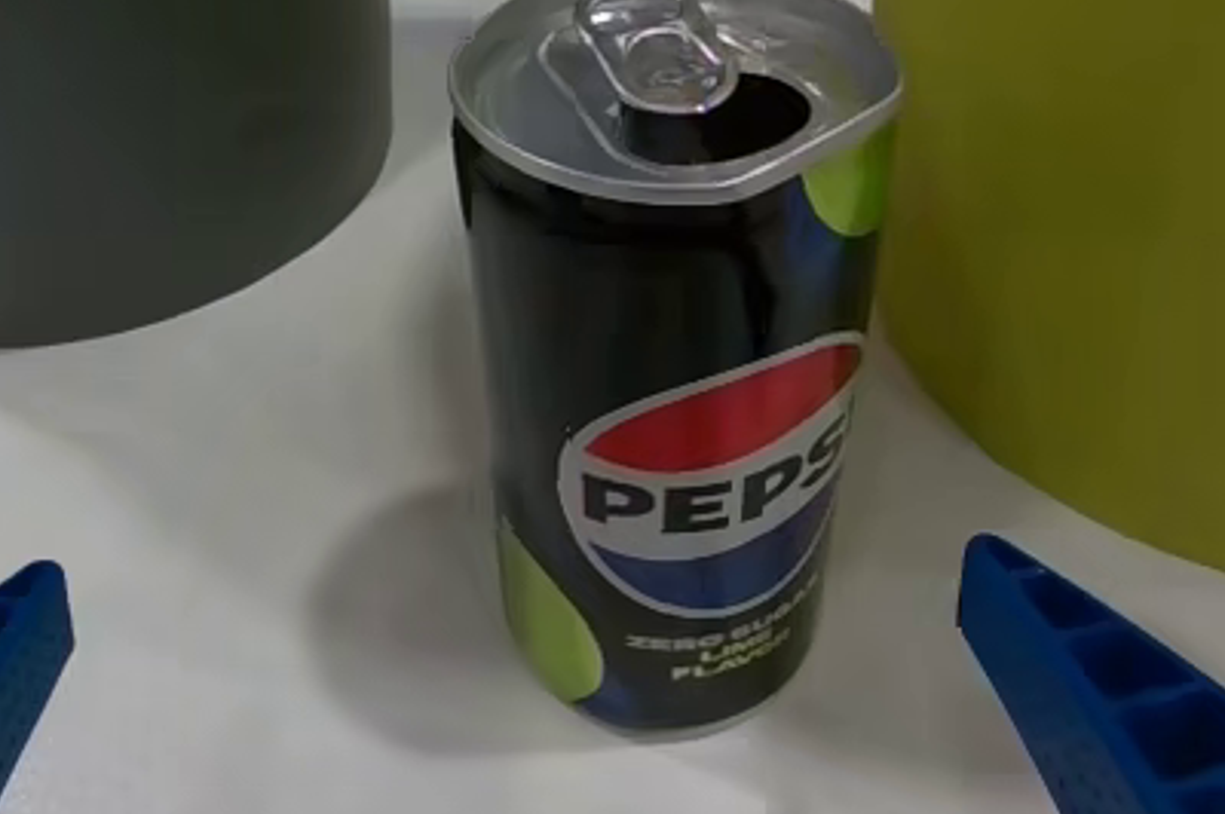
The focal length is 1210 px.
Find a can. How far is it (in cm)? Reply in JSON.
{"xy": [675, 359], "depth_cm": 13.5}
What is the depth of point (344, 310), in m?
0.271
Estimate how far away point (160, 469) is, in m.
0.235
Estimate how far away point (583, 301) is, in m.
0.134
